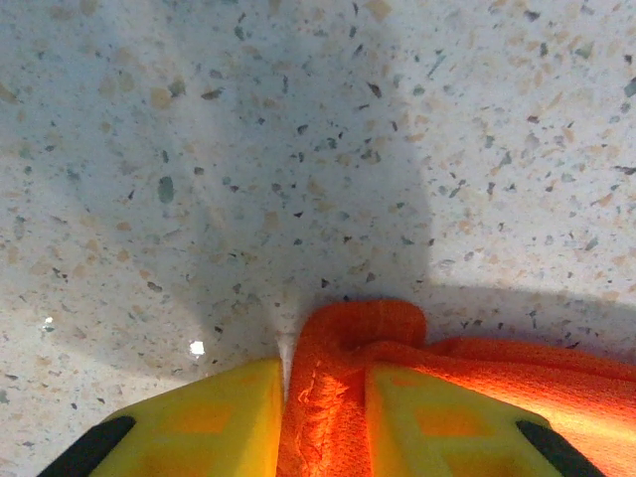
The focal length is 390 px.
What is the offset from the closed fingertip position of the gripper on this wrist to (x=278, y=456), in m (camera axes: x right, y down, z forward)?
(-0.011, 0.020, 0.002)

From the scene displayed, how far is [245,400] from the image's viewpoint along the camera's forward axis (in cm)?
6.9

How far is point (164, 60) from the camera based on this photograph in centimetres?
7.2

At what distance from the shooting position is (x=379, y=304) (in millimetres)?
87

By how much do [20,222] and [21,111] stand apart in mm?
23

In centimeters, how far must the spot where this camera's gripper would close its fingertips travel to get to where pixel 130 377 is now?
4.7

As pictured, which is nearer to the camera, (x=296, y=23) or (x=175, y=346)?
(x=296, y=23)

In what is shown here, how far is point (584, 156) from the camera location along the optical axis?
0.259ft

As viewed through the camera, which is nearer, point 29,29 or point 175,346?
point 29,29

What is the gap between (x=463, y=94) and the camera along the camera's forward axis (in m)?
0.075

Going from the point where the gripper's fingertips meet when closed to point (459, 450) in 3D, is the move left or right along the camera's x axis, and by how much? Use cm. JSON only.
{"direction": "right", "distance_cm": 2.0}

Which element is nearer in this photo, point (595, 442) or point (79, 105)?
point (79, 105)

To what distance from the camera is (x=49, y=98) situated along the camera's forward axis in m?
0.073

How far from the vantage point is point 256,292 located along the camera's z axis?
8.7cm

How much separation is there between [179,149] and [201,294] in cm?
3.2

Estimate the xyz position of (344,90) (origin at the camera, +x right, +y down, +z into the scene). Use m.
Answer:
(0.005, -0.028, 0.074)

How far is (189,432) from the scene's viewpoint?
0.061 m

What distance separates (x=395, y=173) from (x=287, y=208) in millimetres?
23

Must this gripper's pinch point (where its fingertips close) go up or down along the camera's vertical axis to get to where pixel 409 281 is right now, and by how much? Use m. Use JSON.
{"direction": "up", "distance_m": 0.024}

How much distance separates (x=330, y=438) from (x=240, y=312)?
0.040 meters

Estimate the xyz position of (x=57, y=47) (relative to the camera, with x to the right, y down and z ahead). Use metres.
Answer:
(-0.048, -0.035, 0.070)

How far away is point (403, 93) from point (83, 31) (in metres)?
0.060

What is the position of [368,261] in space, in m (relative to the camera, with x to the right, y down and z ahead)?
(0.011, 0.005, 0.085)

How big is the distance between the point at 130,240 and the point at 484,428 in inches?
3.00

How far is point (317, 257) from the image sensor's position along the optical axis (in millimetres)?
85
